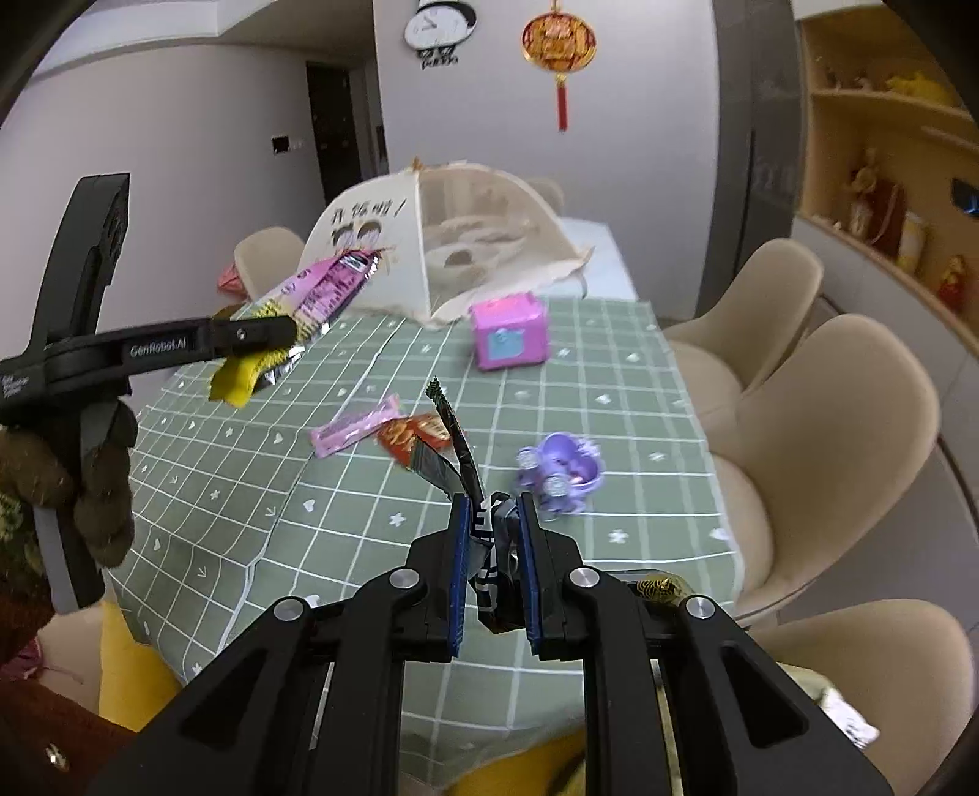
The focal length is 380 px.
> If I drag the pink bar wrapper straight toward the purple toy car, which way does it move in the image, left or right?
right
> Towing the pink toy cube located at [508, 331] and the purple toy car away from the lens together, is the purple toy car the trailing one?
yes
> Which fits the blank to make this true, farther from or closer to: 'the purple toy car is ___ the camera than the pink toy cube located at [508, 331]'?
closer to
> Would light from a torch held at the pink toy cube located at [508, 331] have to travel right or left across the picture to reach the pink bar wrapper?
left
